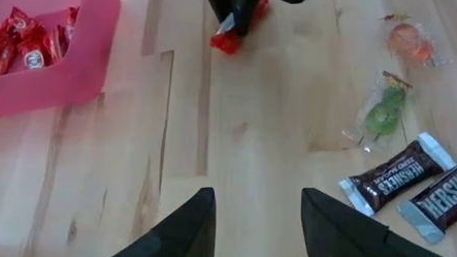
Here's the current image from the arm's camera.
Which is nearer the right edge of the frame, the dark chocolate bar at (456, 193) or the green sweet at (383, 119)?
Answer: the dark chocolate bar
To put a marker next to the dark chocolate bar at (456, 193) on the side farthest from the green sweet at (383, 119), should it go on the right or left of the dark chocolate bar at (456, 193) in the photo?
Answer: right
